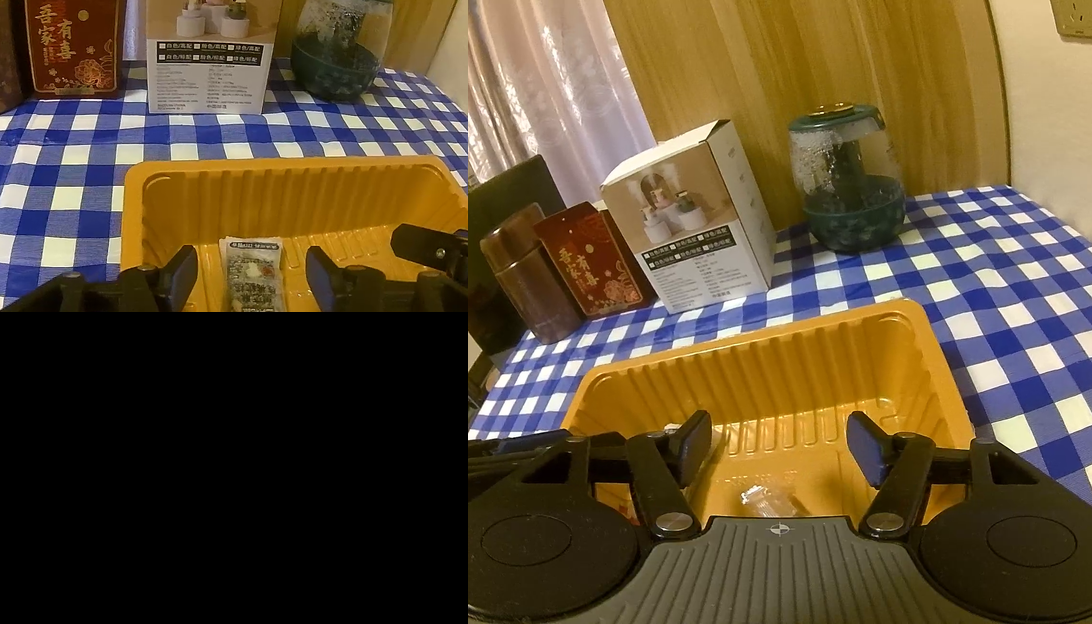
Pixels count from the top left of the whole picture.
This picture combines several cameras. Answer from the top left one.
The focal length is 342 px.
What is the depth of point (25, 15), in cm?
29.7
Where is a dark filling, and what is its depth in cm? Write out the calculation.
Pixel: (255, 286)
Opposite edges: (225, 292), (284, 289)
Apparent size = sqrt((284 - 225)^2 + (292 - 289)^2) = 59 px
Actual size: about 4.0 cm
Distance = focal length * actual size / apparent size = 342 * 4.0 / 59 = 23.2 cm
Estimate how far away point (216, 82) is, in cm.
36.8
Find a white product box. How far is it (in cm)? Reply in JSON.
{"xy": [216, 31], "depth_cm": 32.5}
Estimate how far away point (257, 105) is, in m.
0.399
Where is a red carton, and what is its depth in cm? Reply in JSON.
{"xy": [72, 31], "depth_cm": 31.2}
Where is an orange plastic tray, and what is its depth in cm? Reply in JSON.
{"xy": [290, 181], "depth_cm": 25.7}
